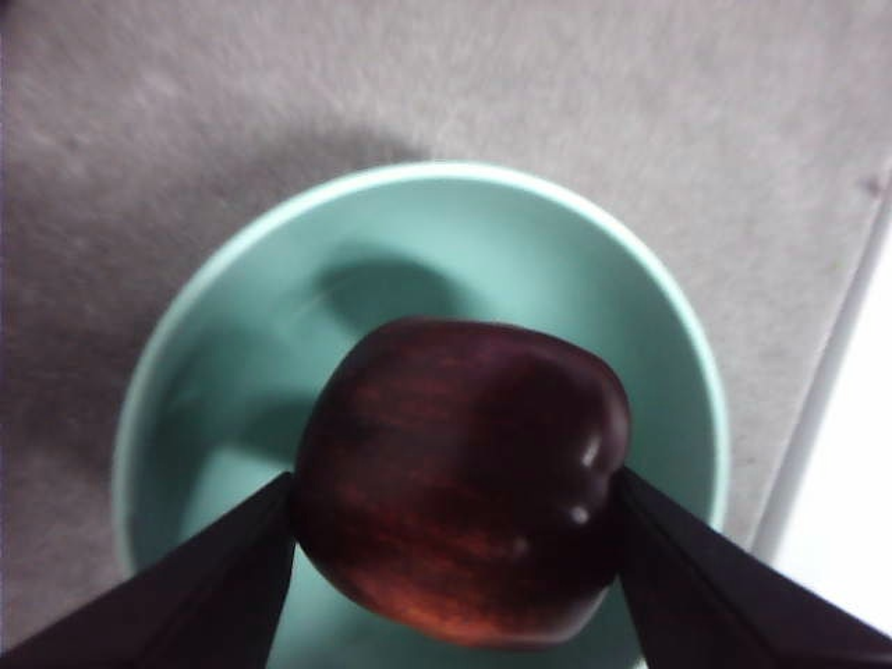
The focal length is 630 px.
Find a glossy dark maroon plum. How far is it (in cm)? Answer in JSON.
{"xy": [463, 449], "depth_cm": 10.3}
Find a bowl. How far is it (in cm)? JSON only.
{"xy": [456, 240], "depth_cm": 15.7}
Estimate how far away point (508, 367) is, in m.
0.110
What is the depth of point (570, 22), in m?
0.191
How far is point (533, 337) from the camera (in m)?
0.116
